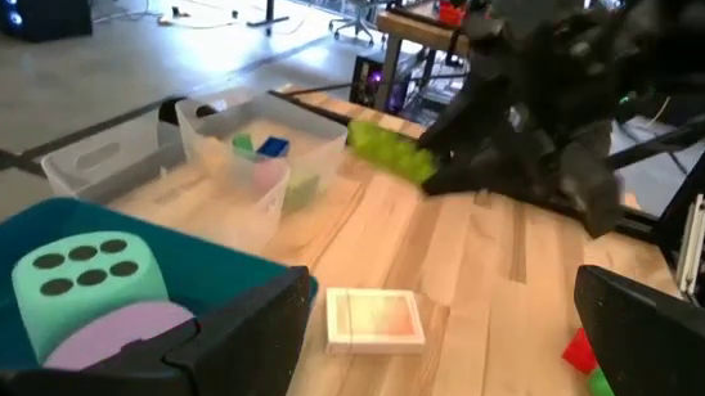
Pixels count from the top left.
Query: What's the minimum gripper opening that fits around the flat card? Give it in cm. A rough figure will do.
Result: 9 centimetres
